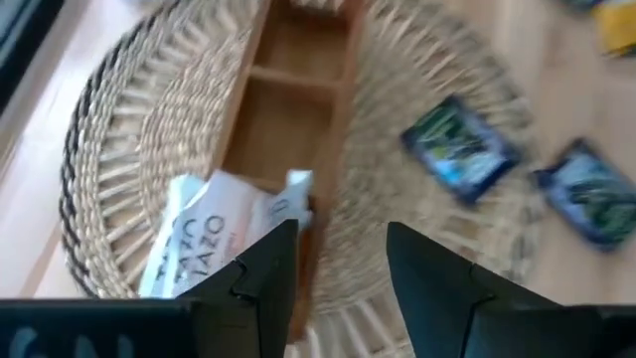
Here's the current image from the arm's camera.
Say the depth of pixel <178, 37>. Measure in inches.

11.3in

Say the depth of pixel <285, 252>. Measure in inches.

3.2in

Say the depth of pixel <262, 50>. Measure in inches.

9.3in

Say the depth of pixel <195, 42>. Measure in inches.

11.3in

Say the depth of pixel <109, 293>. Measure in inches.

9.0in

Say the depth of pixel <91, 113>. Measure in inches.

10.5in

